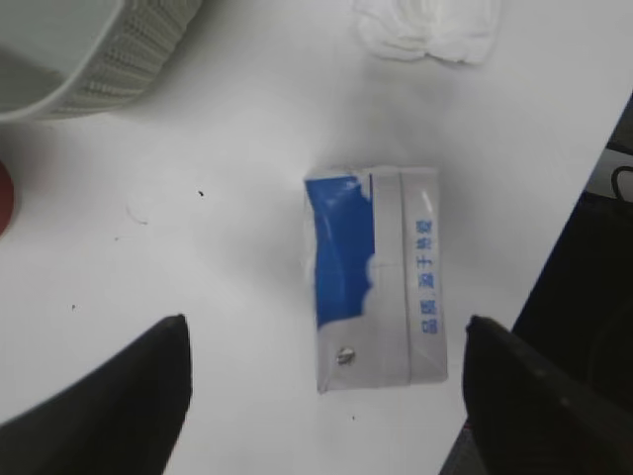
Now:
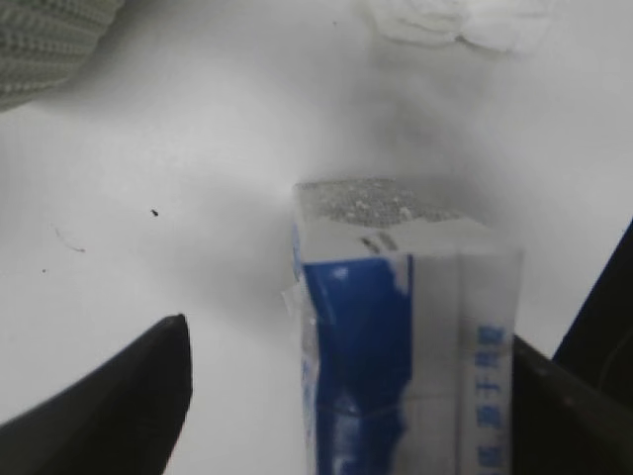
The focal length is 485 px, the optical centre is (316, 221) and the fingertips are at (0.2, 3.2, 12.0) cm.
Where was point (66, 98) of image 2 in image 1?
[139, 107]
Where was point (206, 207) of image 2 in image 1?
[239, 189]
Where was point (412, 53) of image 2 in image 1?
[395, 67]
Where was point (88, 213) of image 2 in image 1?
[151, 194]
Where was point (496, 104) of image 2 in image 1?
[459, 104]
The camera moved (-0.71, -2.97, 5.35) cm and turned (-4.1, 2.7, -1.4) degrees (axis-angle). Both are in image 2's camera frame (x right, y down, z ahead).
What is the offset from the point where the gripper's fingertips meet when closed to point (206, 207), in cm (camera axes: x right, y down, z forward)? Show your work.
Match in image 1: (239, 189)
Lens distortion: small
Without the rotation = (239, 189) rotated by (4.1, -2.7, 1.4) degrees = (216, 151)
Disparity in y = 151 − 207 = -56 px
Pixels from centre = 151 − 221 = -70 px
Depth = (focal length × move down − pixels from centre × move ahead) ÷ disparity = (485 × (-2.97) − (-70) × 5.35) ÷ (-56) = (-1440.45 − (-374.5)) ÷ (-56) = -1065.95 ÷ (-56) = 19.0 cm
Right of the camera = (x − centre x) × depth ÷ focal length = (206 − 316) × 19.0 ÷ 485 = -4.3 cm
Down from the camera = (y − centre y) × depth ÷ focal length = (207 − 221) × 19.0 ÷ 485 = -0.5 cm
Offset = (right, down, depth) − fingertips = (-4.3, -0.5, 19.0) − (0.2, 3.2, 12.0) = (-4.5, -3.7, 7.0) cm
Would the fingertips close on that exact spot? no
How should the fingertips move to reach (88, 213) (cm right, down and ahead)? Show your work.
Match in image 1: (151, 194)
Lens distortion: small
Without the rotation = (151, 194) rotated by (4.1, -2.7, 1.4) degrees = (125, 154)
Disparity in y = 154 − 213 = -59 px
Pixels from centre = 154 − 221 = -67 px
Depth = (focal length × move down − pixels from centre × move ahead) ÷ disparity = (485 × (-2.97) − (-67) × 5.35) ÷ (-59) = (-1440.45 − (-358.45)) ÷ (-59) = -1082 ÷ (-59) = 18.3 cm
Right of the camera = (x − centre x) × depth ÷ focal length = (88 − 316) × 18.3 ÷ 485 = -8.6 cm
Down from the camera = (y − centre y) × depth ÷ focal length = (213 − 221) × 18.3 ÷ 485 = -0.3 cm
Offset = (right, down, depth) − fingertips = (-8.6, -0.3, 18.3) − (0.2, 3.2, 12.0) = (-8.8, -3.5, 6.3) cm
Would the fingertips close on that exact spot? no
